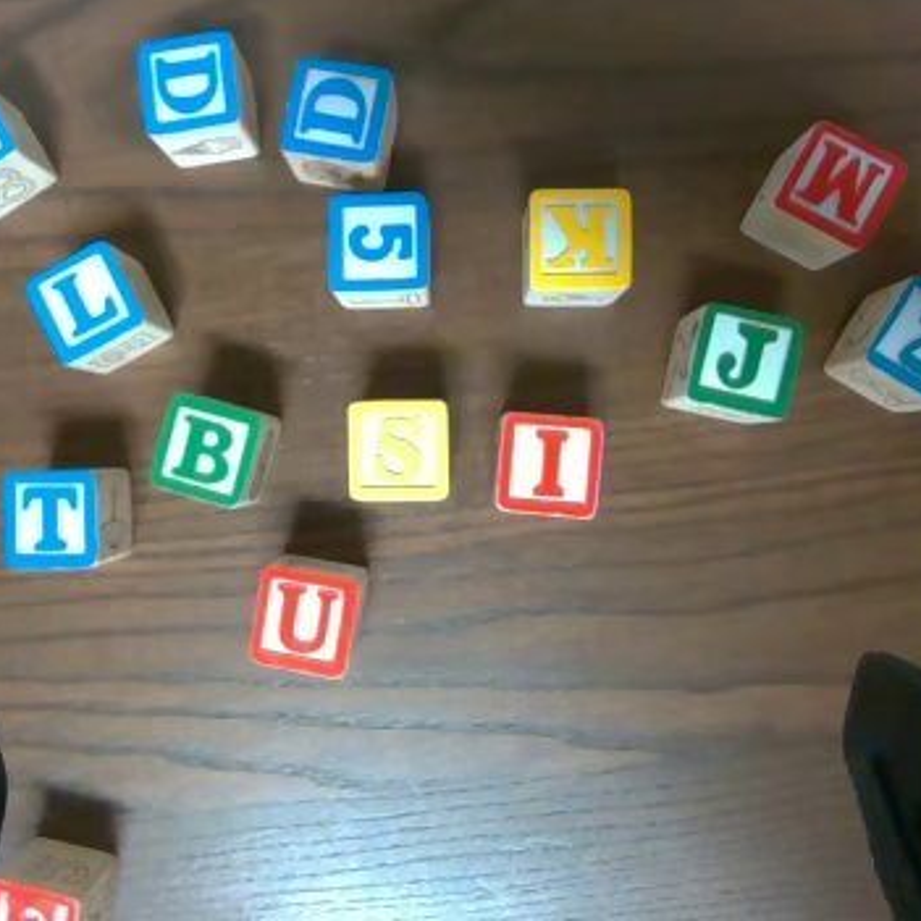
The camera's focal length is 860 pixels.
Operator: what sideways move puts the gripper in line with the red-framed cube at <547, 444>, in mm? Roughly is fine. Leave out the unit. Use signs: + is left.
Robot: -44
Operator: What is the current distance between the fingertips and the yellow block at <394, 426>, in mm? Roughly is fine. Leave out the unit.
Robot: 168
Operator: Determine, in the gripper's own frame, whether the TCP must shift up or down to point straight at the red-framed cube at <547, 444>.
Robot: down
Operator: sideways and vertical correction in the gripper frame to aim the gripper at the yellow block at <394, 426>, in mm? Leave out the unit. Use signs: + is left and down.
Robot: (1, 31)
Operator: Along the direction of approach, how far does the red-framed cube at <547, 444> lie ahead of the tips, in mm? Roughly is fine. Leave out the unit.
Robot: 160
